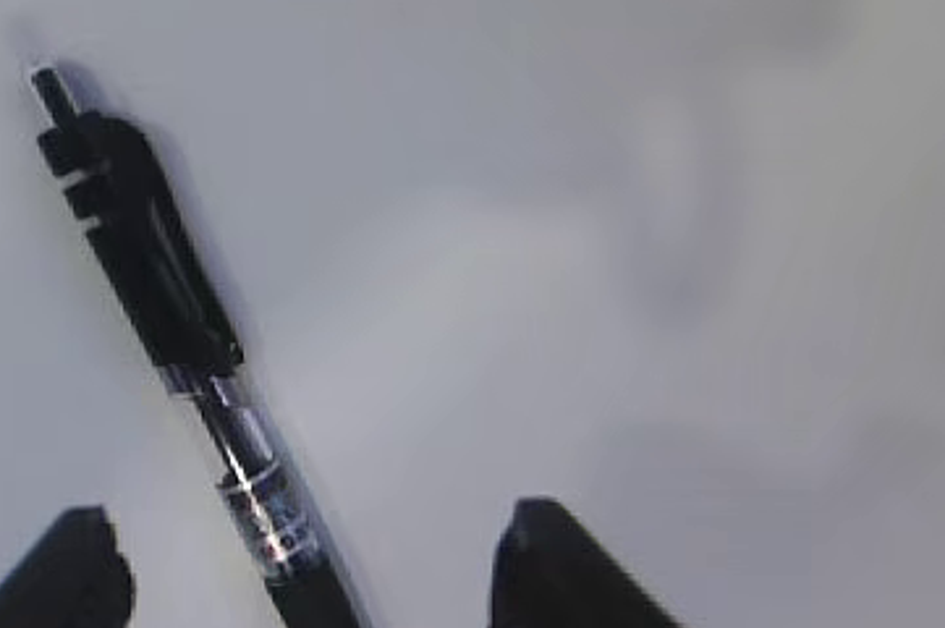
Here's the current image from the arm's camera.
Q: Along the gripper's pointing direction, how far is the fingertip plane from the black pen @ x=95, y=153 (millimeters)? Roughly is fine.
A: Still 98 millimeters.
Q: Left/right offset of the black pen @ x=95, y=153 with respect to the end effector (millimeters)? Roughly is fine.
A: It comes to 32 millimeters left.
